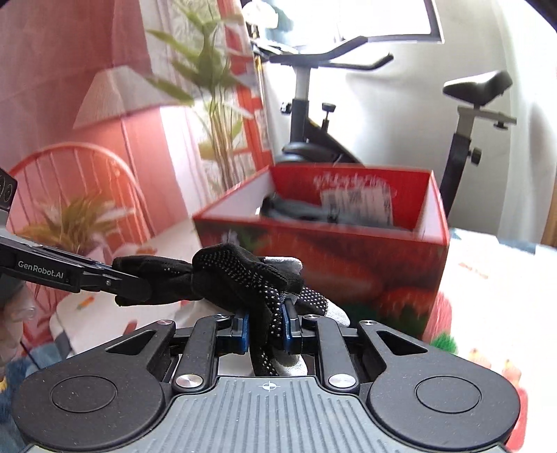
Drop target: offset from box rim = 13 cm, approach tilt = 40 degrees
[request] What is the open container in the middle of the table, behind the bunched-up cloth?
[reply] It is a red box with an open top.
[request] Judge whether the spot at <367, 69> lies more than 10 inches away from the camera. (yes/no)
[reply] Yes
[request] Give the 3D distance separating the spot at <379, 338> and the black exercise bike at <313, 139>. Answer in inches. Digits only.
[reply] 39.0
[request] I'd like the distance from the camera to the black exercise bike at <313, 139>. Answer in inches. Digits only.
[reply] 37.6
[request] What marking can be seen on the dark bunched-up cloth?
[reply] Small white dots
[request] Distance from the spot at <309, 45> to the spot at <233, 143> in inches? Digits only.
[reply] 36.8
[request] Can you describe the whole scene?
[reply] A gripper with dark pads reaches over a white table, where a crumpled black and white cloth sits in front of an open red box. An exercise bike stands against the pale wall in the background, with a plant and a pinkish patterned area to the left. Part of another device and a gloved hand show at the left edge.
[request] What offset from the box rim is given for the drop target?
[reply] The offset from the box rim is given as 13 cm.
